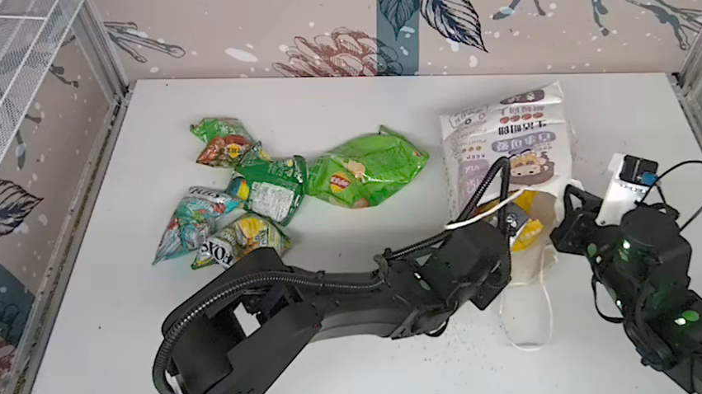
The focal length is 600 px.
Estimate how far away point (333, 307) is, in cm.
54.3
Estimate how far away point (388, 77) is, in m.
1.256
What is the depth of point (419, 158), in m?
1.006
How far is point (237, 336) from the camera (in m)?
0.512
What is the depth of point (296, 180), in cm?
101.7
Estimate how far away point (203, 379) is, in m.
0.483
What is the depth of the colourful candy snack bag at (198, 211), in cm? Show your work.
Actual span ≈ 18.1 cm
Endpoints: (157, 250), (240, 172)
Span in pixels = √((240 - 157)² + (250 - 172)²) = 114 px
Depth = focal length × actual span / span in pixels = 600 × 18.1 / 114 = 95.3 cm
